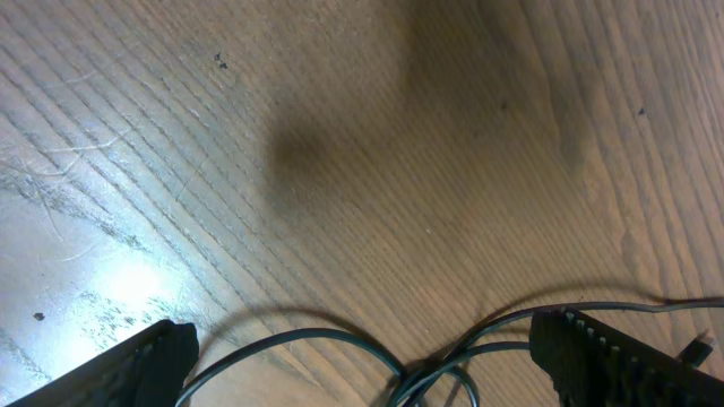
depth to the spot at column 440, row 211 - 0.187 meters
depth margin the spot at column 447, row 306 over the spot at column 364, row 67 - 0.040 meters
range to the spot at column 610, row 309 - 0.231 meters
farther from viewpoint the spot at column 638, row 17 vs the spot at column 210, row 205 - the spot at column 638, row 17
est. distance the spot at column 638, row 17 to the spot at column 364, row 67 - 0.149 meters
